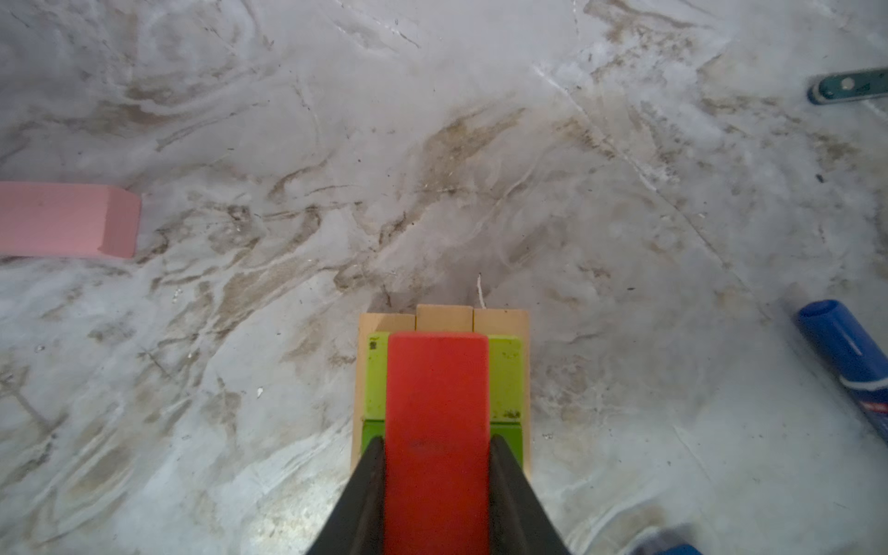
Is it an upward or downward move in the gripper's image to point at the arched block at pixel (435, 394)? up
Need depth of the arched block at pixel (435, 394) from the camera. 9 centimeters
